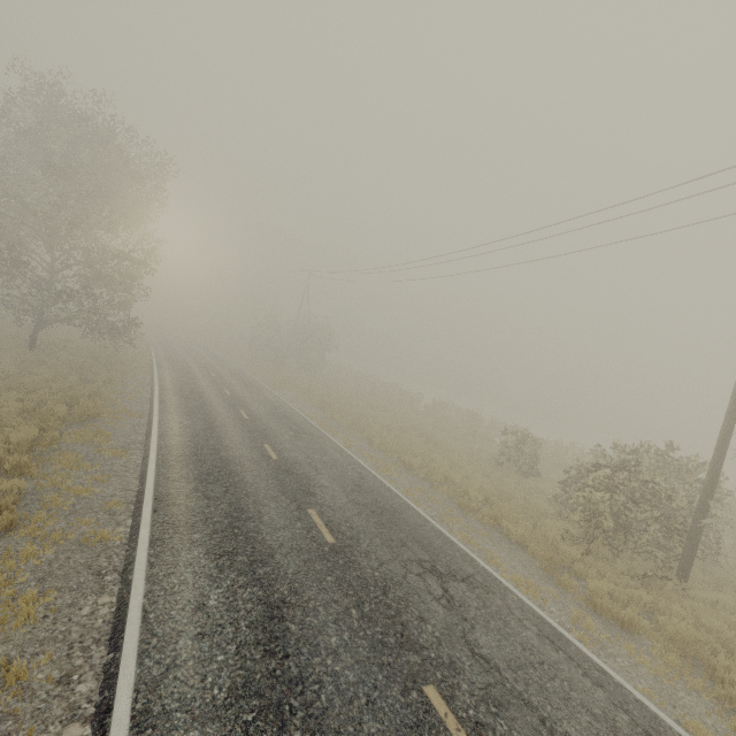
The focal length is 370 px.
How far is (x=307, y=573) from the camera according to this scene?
272 inches

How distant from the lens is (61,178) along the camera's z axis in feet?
57.8

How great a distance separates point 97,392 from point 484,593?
16.5m

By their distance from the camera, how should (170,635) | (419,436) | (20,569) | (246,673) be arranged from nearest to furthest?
(246,673) < (170,635) < (20,569) < (419,436)

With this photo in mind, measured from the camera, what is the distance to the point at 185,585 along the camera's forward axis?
19.7 feet

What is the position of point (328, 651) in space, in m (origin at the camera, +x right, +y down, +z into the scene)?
(-0.57, 4.08, 5.29)

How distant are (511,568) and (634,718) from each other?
393 centimetres

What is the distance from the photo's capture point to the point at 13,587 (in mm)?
5504

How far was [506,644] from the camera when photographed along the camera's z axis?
20.6 ft

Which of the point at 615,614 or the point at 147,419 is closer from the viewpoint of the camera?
the point at 615,614

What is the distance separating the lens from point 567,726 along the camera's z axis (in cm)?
499

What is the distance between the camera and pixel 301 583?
6.59 metres

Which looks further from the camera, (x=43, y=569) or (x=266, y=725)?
(x=43, y=569)

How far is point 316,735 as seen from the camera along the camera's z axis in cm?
416

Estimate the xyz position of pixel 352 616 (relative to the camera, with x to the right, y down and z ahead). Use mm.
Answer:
(-255, 4096, 6055)

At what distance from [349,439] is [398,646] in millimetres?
12673

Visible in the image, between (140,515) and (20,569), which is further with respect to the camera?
(140,515)

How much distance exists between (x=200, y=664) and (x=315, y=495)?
5675mm

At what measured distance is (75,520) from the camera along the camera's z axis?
24.1 feet

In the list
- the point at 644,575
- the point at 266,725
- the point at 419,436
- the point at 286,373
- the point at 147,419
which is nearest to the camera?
the point at 266,725

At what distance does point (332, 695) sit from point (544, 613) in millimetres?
5069

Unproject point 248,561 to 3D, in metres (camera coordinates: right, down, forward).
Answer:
(-2.23, 3.63, 6.90)
